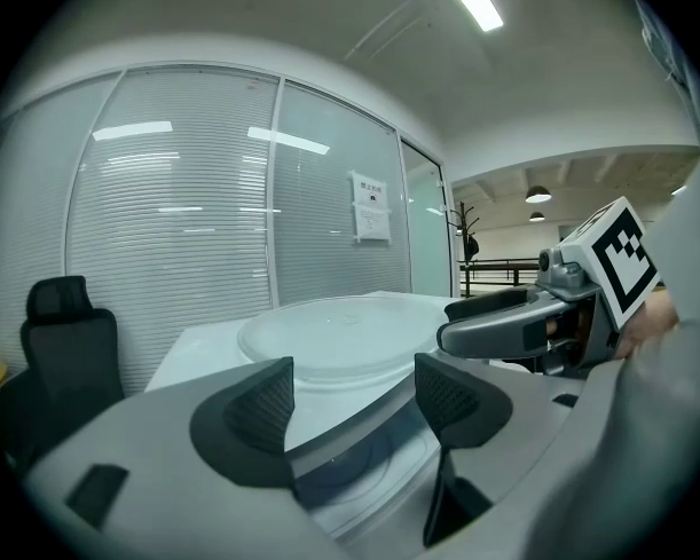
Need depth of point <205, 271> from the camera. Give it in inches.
About 24.1 in.
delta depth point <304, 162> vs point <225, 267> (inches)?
About 6.8 in.
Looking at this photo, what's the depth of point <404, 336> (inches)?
About 7.0 in.
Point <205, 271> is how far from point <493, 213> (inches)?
About 185.0 in.
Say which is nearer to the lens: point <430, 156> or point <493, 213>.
Point <430, 156>.
